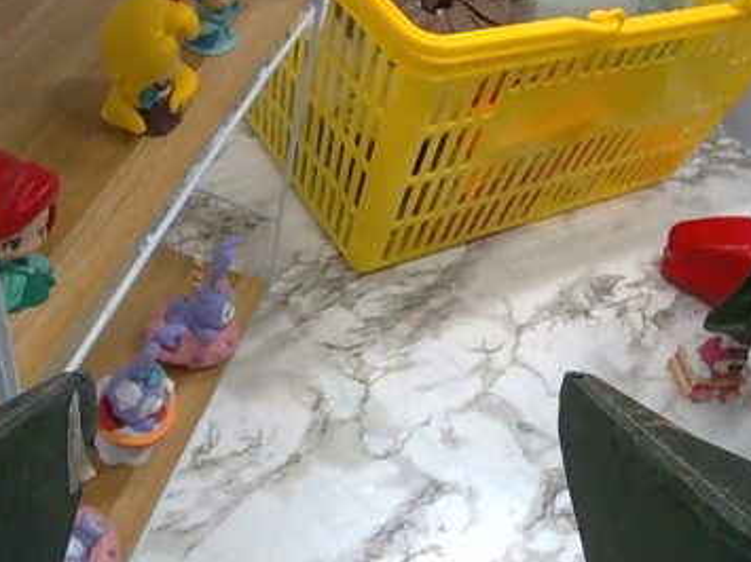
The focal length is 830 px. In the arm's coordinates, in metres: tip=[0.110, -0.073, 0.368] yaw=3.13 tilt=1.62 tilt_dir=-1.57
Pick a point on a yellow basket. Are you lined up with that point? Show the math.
Yellow basket: at (445, 140)
Where the gripper would land if lowered straight down: below the image
Offset right in the image ≈ 0.106 m
Offset up in the image ≈ 0.360 m
Image right, in the arm's axes = (cos(yaw), sin(yaw)) = (cos(3.13), sin(3.13)) = (-1.000, 0.012)
Image up, in the arm's axes = (-sin(yaw), cos(yaw)) = (-0.012, -1.000)
Move = offset right × image right + offset up × image up = 0.106 × (-1.000, 0.012) + 0.360 × (-0.012, -1.000) = (-0.110, -0.359) m
Target = tip + move = (0.110, -0.073) + (-0.110, -0.359) = (0.000, -0.432) m
Distance to move = √((-0.110)² + (-0.359)²) = 0.375 m
Lined up (within 0.02 m)? 0.375 ≥ 0.02, so no
